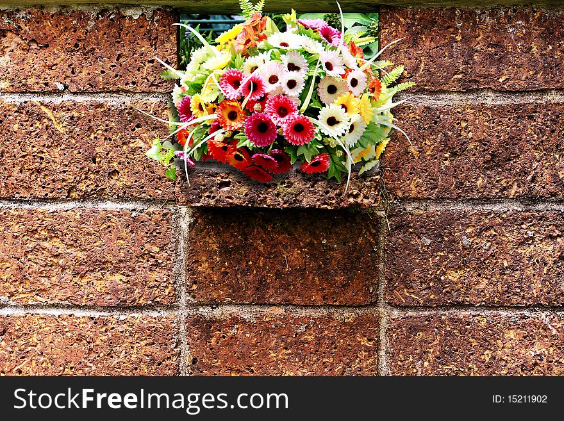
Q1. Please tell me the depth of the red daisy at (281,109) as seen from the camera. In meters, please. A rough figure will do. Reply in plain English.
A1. The camera sees the red daisy at (281,109) at a depth of 1.35 meters.

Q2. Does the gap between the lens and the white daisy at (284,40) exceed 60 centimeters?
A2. yes

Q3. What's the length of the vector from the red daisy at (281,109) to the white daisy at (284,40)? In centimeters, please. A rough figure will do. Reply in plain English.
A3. The segment joining the red daisy at (281,109) and the white daisy at (284,40) has a length of 12 centimeters.

